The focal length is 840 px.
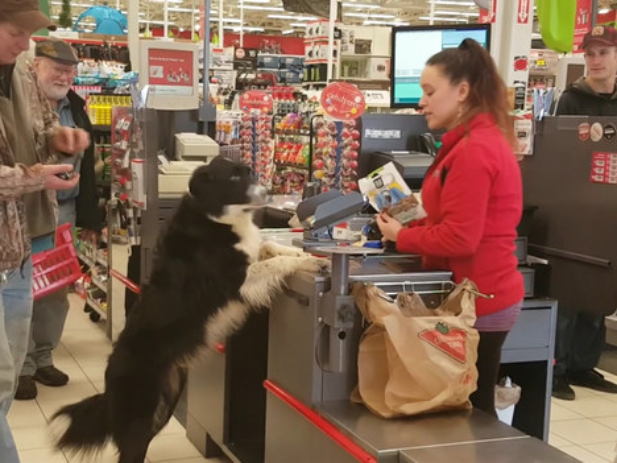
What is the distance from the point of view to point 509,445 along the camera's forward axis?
2301mm

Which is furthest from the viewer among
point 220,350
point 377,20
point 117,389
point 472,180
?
point 377,20

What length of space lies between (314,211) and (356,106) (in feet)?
5.06

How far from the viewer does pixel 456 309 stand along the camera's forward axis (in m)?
2.45

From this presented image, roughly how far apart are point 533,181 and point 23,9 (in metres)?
2.85

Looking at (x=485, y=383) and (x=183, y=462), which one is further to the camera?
(x=183, y=462)

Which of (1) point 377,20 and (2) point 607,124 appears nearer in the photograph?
(2) point 607,124

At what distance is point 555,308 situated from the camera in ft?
10.4

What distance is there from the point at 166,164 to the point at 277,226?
1219 mm

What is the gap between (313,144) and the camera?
501cm

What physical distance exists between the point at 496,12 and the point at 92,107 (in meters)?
3.24

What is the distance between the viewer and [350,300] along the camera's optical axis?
96.1 inches

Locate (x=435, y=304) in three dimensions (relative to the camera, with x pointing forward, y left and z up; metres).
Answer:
(2.62, -0.39, -0.23)

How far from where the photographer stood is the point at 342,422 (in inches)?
93.9

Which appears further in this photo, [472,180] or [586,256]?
[586,256]

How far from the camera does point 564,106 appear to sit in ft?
16.3

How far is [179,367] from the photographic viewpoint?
2.93 m

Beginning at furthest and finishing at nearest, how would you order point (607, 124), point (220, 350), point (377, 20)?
point (377, 20) → point (607, 124) → point (220, 350)

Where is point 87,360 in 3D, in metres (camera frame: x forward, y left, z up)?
(5.09, 1.36, -0.80)

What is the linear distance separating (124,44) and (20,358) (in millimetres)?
5872

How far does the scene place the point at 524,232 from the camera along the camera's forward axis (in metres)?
4.36

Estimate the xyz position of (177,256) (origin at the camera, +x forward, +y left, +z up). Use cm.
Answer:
(291, 46, -9)

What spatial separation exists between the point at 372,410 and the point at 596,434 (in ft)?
7.32
